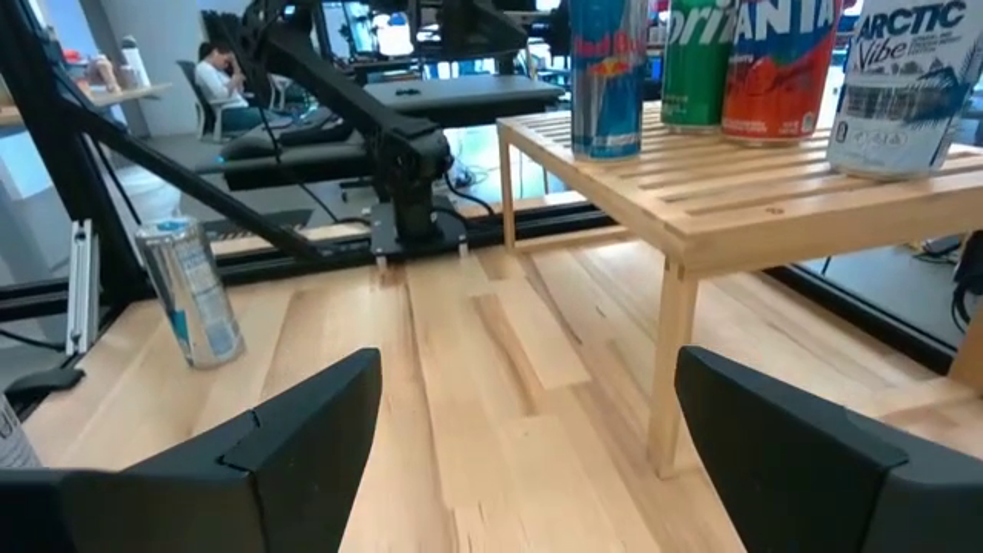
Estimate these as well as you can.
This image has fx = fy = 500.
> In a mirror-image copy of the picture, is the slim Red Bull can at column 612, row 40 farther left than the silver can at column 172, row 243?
yes
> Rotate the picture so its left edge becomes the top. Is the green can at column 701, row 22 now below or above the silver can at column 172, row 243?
below
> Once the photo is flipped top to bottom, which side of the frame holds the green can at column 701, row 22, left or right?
right
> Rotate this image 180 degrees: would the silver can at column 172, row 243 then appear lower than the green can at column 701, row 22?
no
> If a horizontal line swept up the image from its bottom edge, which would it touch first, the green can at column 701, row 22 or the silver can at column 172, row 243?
the silver can
